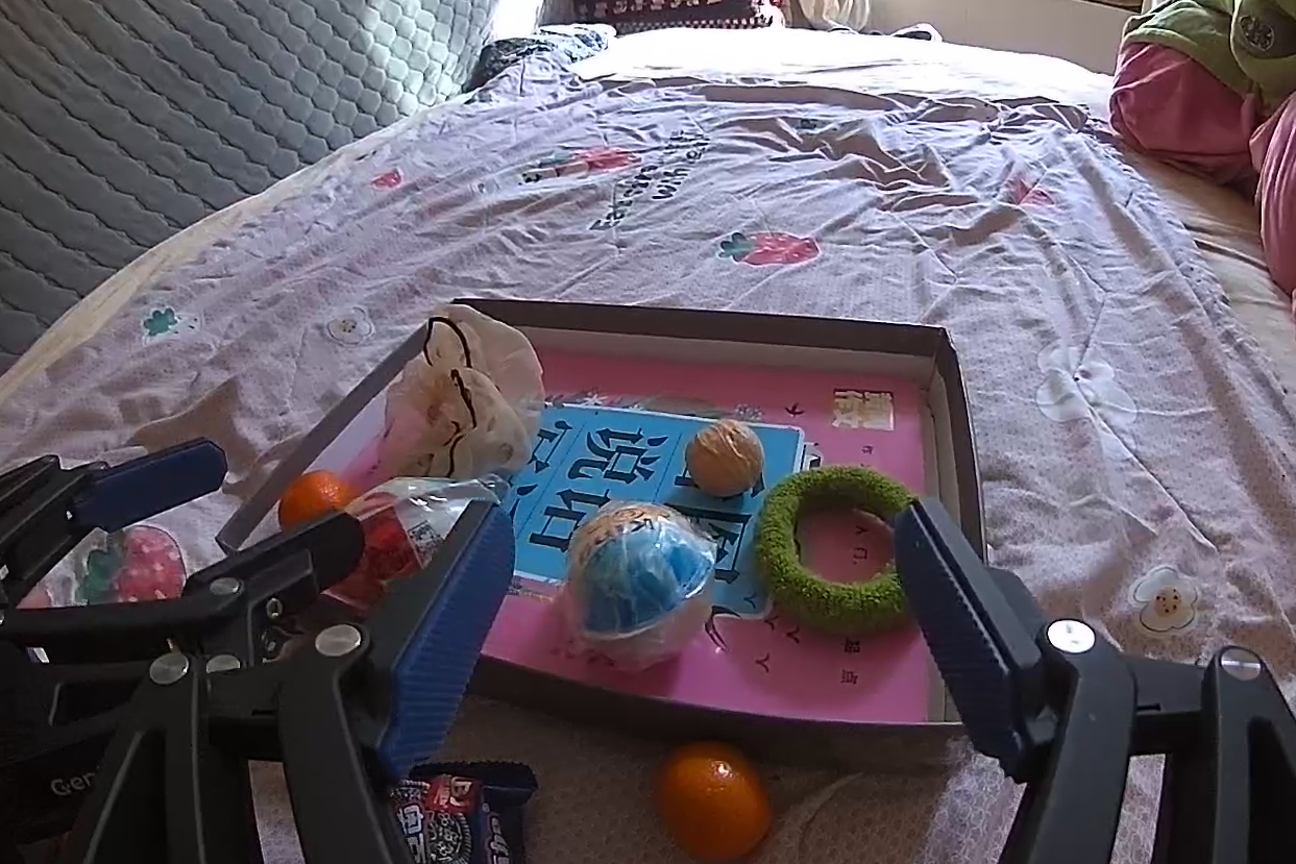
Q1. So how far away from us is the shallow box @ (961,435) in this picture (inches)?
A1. Around 10.4 inches.

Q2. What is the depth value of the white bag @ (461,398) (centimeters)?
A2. Around 27.7 centimeters.

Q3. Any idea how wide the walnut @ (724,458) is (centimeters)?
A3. Around 3.4 centimeters.

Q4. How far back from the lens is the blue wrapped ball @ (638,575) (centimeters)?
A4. Around 17.3 centimeters.

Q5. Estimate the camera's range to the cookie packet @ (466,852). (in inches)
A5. Around 5.1 inches.

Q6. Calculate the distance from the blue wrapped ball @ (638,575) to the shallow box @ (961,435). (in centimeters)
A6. Around 16.0 centimeters.

